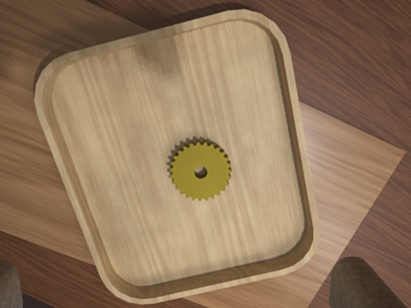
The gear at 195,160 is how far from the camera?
294 mm.

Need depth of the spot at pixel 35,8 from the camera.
272 mm.

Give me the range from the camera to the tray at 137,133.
299 mm.

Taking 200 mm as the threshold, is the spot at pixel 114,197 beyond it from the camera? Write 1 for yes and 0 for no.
1

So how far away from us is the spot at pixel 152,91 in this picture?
289 mm.

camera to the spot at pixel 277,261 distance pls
332 mm.

